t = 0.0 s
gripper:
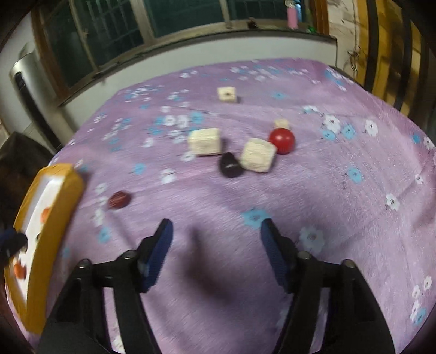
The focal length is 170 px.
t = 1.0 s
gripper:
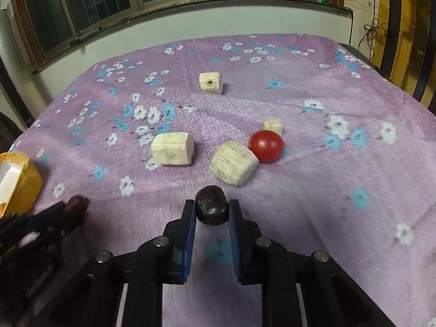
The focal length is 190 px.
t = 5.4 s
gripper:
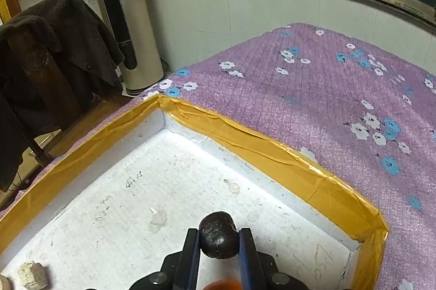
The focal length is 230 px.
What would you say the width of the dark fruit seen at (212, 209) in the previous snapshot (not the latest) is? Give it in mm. 20 mm.
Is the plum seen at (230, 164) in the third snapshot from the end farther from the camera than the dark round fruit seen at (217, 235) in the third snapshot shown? Yep.
